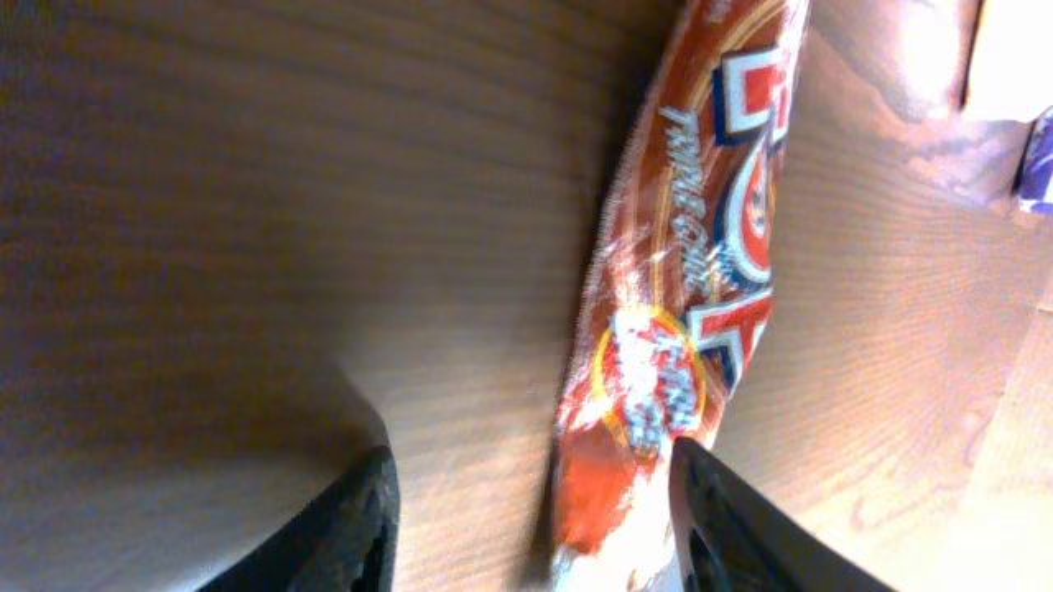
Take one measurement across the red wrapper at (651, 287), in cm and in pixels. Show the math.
Real size ≈ 4.2 cm
Endpoints: (587, 274), (769, 313)
Size in pixels = √((769 − 587)² + (313 − 274)²) = 186 px
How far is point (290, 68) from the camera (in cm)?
7.5
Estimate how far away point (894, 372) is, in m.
0.294
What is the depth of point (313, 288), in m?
0.085
